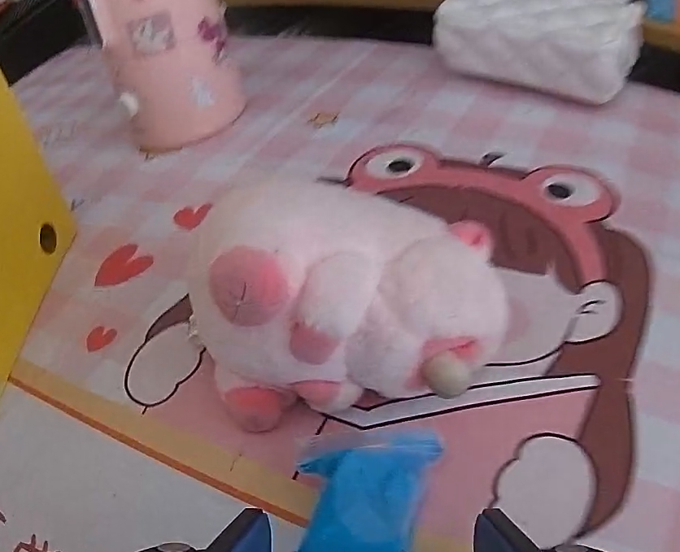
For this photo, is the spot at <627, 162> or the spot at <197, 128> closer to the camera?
The spot at <627, 162>.
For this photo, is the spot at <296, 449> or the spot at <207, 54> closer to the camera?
The spot at <296, 449>.
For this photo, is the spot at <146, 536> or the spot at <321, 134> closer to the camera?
The spot at <146, 536>.
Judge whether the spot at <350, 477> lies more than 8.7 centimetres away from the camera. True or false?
True.
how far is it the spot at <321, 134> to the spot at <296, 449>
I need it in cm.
21.6 centimetres.
